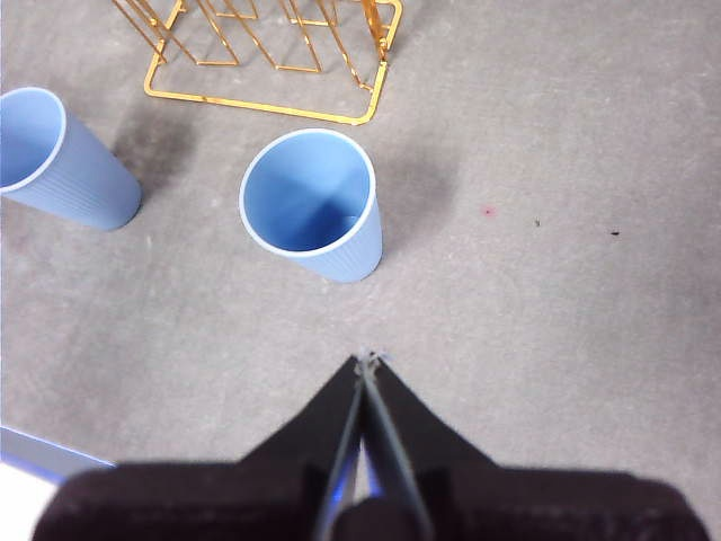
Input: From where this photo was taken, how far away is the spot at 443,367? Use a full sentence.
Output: Seen from the camera, the spot at 443,367 lies at a depth of 14.1 inches.
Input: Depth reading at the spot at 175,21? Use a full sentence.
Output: The camera sees the spot at 175,21 at a depth of 19.6 inches.
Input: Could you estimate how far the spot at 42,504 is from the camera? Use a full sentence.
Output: Measured from the camera, the spot at 42,504 is 15.2 inches away.
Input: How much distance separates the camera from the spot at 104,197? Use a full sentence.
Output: From where the picture was taken, the spot at 104,197 is about 15.8 inches away.
